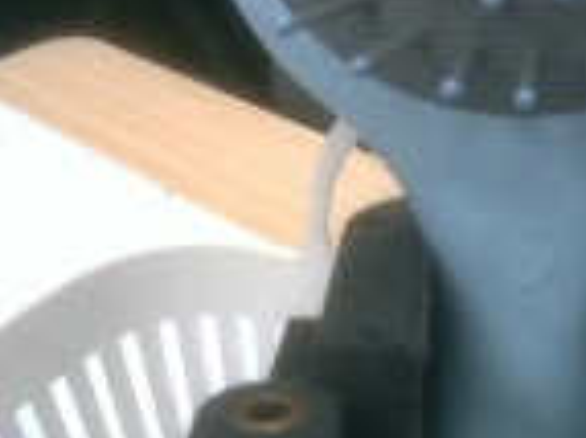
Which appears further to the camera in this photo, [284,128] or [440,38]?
[284,128]

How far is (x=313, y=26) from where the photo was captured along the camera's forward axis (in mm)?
88

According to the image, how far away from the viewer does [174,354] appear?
7.72 inches

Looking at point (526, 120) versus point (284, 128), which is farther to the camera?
point (284, 128)

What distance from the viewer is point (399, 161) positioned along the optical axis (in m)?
0.090

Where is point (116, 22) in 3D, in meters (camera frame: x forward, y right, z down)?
(1.436, -0.264, -0.305)

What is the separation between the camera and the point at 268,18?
3.55 inches

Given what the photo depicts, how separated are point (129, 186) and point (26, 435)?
224 mm

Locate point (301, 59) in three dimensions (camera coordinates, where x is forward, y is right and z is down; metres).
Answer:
(0.091, 0.001, -0.016)

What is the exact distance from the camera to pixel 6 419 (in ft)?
0.570

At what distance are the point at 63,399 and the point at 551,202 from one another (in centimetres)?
12.7

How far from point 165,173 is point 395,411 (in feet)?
1.145

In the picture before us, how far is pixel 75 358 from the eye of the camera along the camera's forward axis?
7.16 inches

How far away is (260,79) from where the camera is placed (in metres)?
1.651

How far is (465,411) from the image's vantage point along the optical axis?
0.091m

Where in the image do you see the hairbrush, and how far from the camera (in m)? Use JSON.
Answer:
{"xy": [522, 30], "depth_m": 0.083}
